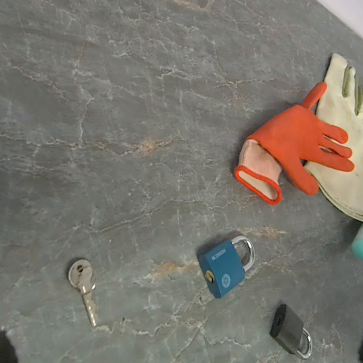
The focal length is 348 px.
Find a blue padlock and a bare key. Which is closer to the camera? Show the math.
Blue padlock: at (225, 268), depth ≈ 30.6 cm
Bare key: at (83, 286), depth ≈ 24.5 cm
Comparison: 24.5 < 30.6
Closer: bare key
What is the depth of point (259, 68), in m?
0.45
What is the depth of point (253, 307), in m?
0.33
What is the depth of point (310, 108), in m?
0.45
